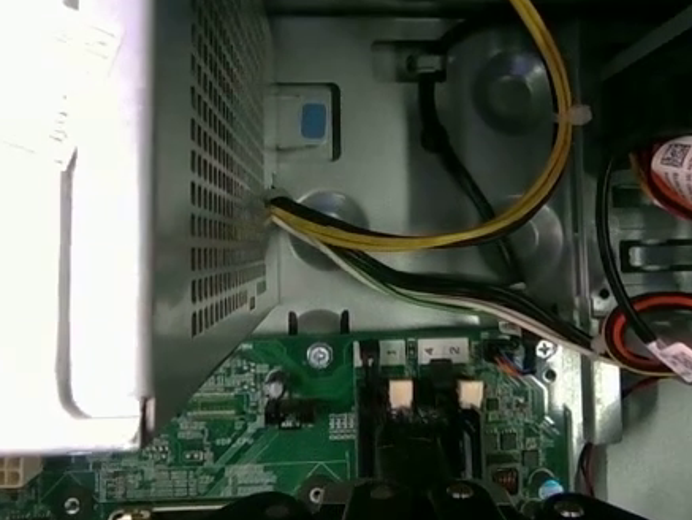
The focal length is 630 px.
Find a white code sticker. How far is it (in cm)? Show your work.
Location: (678, 162)
Edges: (678, 194), (681, 137)
Apparent size = √((681 - 678)² + (194 - 137)²) = 57 px
Physical size ≈ 1.4 cm
Distance from the camera = focal length · physical size / apparent size = 630 · 1.4 / 57 = 15.5 cm
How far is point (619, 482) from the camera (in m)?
0.220
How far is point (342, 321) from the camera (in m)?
0.210
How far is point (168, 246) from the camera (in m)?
0.068
